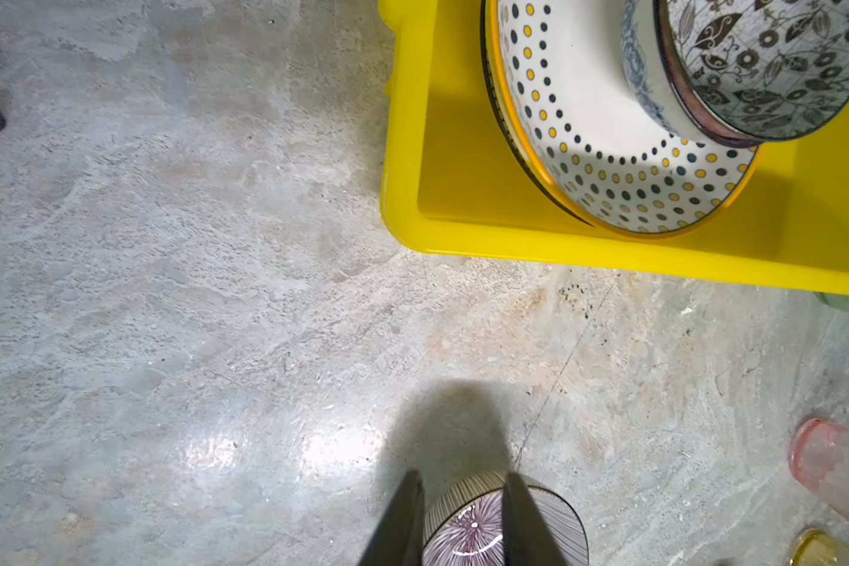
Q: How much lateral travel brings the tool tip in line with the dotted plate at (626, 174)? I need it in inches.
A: 4.2 in to the right.
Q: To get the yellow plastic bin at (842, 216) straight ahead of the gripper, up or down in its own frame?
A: Down.
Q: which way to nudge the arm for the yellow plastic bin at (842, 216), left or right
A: Right.
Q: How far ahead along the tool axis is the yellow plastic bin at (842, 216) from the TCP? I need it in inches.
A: 8.7 in.
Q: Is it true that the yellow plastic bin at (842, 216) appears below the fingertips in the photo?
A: No.
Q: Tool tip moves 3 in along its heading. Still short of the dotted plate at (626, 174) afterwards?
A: Yes.
